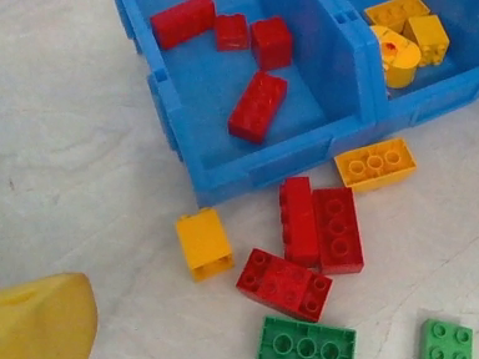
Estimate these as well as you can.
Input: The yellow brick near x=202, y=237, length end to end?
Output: I'd put the yellow brick near x=202, y=237 at 4.6 cm.
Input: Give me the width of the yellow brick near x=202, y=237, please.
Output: Approximately 3.1 cm.
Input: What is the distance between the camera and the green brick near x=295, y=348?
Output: Roughly 33.0 cm.
